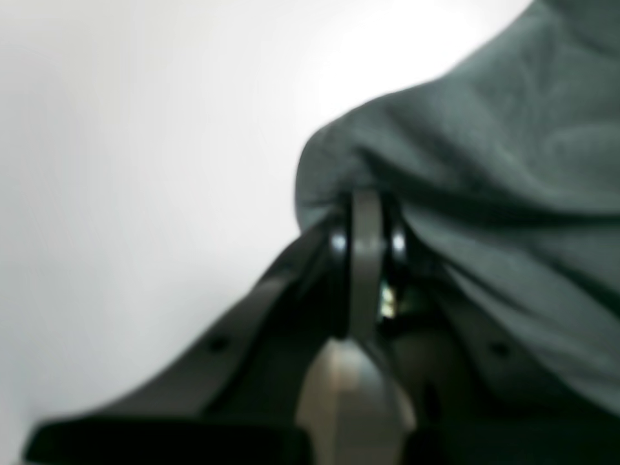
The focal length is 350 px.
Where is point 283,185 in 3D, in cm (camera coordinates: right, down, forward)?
(-0.8, -1.6, 12.0)

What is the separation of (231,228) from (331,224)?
0.138ft

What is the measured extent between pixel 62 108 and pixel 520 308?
6.79 inches

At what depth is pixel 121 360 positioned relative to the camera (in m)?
0.14

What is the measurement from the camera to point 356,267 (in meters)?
0.09

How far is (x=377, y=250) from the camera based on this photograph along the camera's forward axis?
0.09 metres

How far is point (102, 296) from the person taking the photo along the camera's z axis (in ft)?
0.45

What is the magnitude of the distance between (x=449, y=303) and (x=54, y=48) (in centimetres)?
15.6

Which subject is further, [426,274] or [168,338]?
[168,338]

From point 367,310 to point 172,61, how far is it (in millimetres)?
105

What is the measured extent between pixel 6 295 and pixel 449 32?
18.2cm

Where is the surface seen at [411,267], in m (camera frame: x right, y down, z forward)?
(0.024, 0.008, 0.082)

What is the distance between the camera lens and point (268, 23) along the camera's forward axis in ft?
0.39

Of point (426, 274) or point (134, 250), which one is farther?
point (134, 250)

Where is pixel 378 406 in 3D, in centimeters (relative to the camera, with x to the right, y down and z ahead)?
(2.3, 5.9, 11.7)

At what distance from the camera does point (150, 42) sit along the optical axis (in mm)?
127

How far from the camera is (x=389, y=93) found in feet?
0.36

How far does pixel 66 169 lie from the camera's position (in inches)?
5.36

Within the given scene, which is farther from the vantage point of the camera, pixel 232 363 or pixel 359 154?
pixel 359 154

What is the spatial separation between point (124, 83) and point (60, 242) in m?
0.06

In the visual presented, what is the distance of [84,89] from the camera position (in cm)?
13.3
